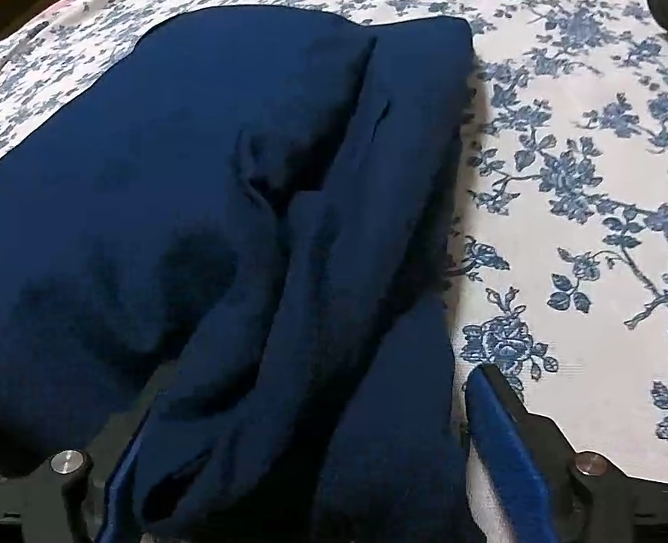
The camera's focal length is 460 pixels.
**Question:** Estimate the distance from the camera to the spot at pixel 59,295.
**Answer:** 0.123 m

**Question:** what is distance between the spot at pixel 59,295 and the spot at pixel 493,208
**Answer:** 0.168 m

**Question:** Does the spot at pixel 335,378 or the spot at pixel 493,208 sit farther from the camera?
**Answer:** the spot at pixel 493,208

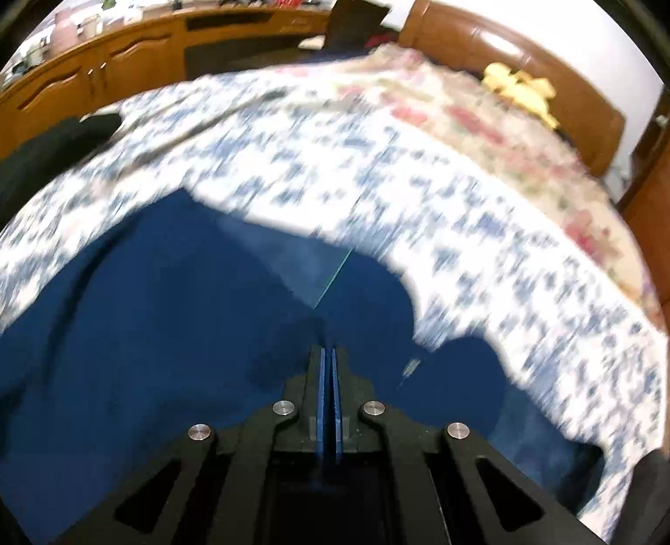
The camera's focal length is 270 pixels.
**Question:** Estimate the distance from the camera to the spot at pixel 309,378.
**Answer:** 0.091 m

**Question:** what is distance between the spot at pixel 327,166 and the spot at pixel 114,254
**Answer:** 0.241 m

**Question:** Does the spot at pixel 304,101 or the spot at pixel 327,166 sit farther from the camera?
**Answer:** the spot at pixel 304,101

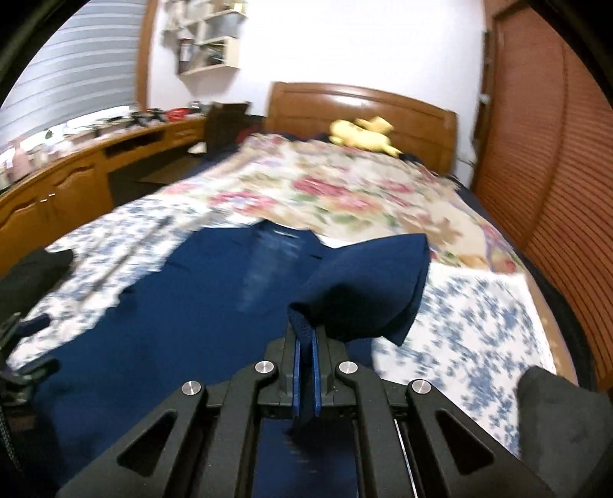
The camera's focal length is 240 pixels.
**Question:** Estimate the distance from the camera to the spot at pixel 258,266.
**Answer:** 0.427 m

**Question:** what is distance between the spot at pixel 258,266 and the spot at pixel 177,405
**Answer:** 0.380 m

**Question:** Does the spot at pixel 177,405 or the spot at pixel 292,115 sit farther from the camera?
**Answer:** the spot at pixel 292,115

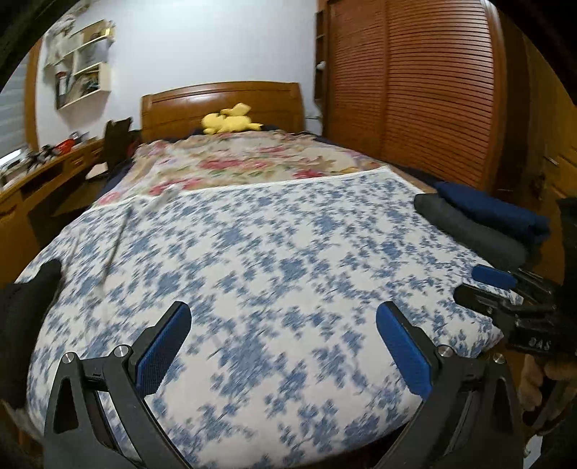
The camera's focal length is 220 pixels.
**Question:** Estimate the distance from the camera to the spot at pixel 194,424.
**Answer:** 0.160 m

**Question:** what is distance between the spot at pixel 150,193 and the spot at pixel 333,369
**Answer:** 0.812 m

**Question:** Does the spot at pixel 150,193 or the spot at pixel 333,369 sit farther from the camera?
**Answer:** the spot at pixel 150,193

